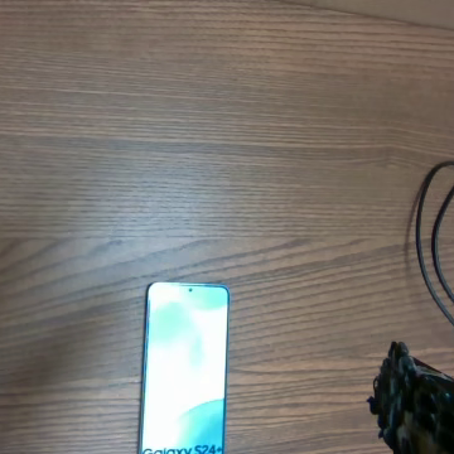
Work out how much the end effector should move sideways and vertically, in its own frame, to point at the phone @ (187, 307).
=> Left by 0.2cm and down by 15.2cm
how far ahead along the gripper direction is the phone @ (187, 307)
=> About 22.6cm
